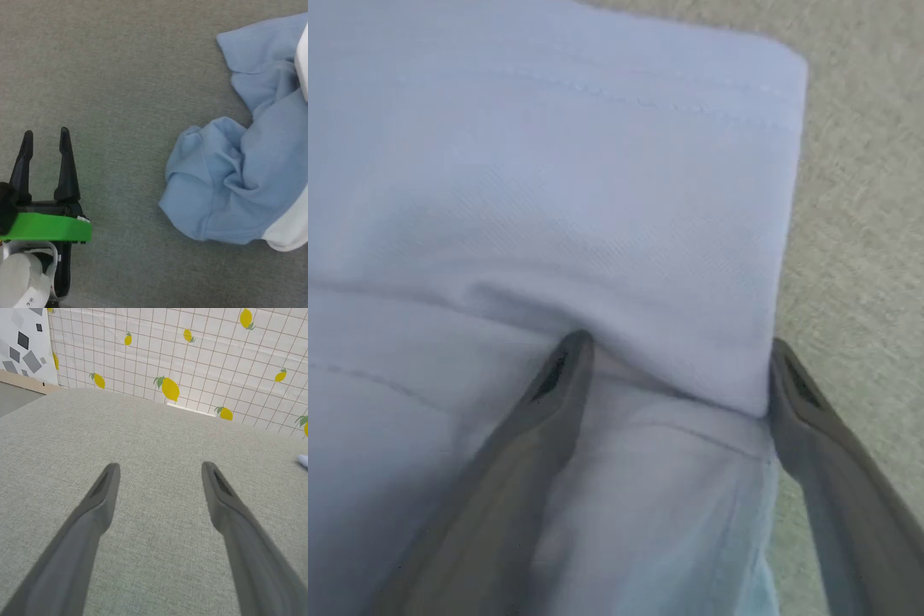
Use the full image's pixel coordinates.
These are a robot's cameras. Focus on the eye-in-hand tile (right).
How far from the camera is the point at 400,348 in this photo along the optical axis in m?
0.094

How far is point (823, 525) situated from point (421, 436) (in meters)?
0.081

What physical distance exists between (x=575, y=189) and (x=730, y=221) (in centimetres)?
3.6

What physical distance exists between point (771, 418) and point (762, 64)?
0.083 meters

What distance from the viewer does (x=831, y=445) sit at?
2.74 inches

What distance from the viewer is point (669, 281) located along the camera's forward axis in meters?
0.096

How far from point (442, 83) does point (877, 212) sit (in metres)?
0.107

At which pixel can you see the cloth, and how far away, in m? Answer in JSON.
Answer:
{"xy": [451, 170], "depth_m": 0.093}

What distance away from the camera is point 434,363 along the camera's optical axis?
95 mm

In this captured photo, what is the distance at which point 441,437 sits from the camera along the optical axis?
3.68 inches

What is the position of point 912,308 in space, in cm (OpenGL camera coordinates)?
(7.6, 0.0, -10.1)

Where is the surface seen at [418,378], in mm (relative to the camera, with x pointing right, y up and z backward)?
(-42, -15, -94)

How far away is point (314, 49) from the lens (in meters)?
0.096

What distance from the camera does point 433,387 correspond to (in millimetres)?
94

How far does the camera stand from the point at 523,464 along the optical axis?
7.2 cm
